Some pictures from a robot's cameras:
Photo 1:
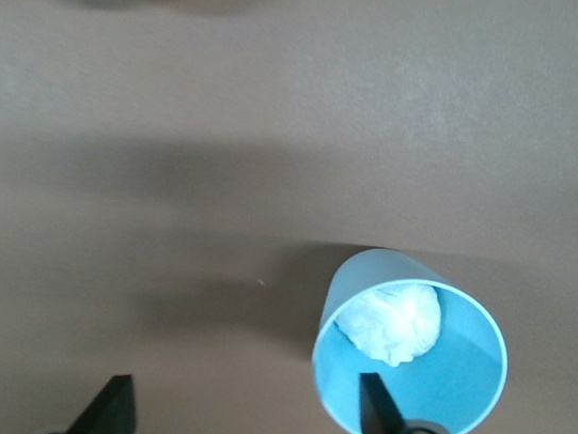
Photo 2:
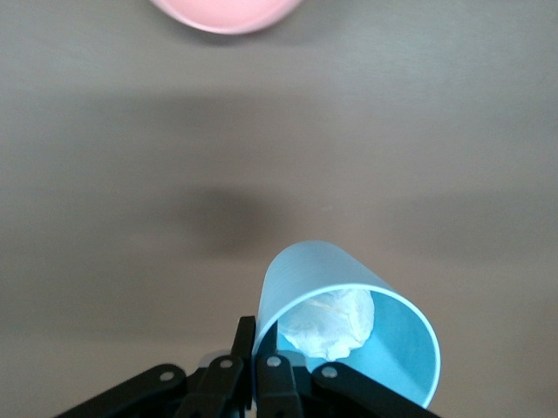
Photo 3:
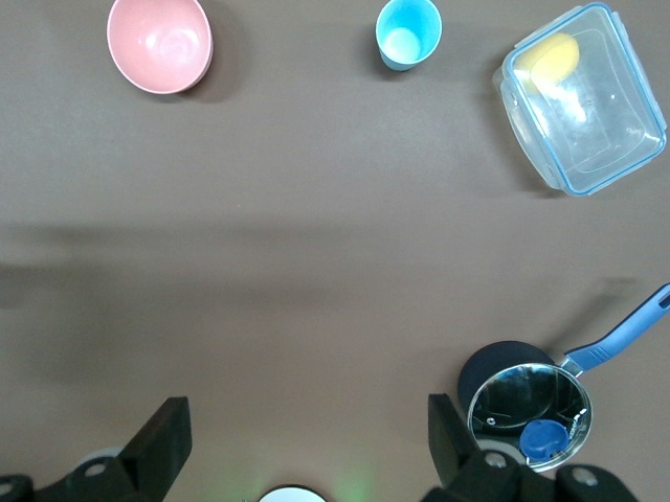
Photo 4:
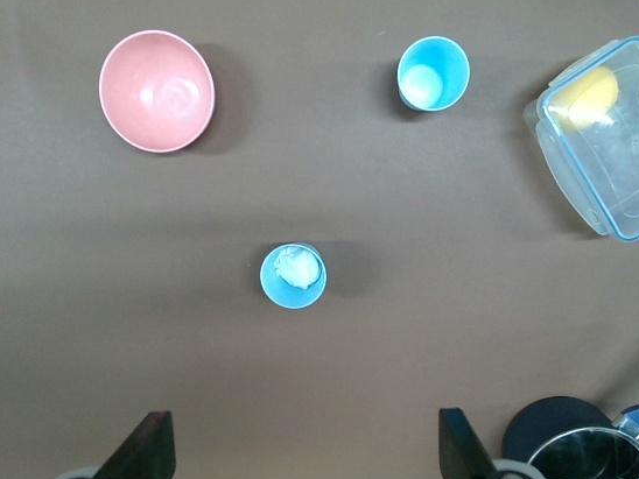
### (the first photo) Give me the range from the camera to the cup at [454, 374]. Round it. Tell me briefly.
The camera is 18 cm from the cup at [454, 374].

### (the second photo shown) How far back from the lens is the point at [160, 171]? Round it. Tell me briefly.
33 cm or so.

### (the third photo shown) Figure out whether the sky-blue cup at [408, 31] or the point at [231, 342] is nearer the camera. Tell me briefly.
The sky-blue cup at [408, 31] is nearer the lens.

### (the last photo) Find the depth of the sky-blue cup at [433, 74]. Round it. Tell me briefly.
I'd say 55 cm.

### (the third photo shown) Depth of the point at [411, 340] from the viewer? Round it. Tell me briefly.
The point at [411, 340] sits about 63 cm away.

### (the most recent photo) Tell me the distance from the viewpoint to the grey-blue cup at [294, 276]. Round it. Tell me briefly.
About 60 cm from the camera.

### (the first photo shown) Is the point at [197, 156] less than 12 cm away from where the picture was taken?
No.

